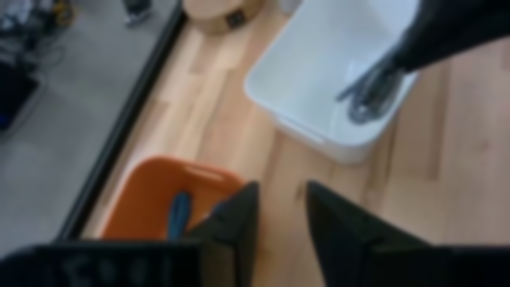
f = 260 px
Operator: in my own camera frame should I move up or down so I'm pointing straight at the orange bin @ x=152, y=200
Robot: down
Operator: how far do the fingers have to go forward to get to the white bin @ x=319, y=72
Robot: 24.1 cm
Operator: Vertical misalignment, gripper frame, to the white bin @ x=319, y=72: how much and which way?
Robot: up: 3.1 cm
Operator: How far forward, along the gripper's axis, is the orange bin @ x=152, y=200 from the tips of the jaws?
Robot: 15.1 cm
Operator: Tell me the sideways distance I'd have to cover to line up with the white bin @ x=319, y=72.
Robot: right: 6.7 cm
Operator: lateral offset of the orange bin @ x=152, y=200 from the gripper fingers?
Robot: left: 12.7 cm
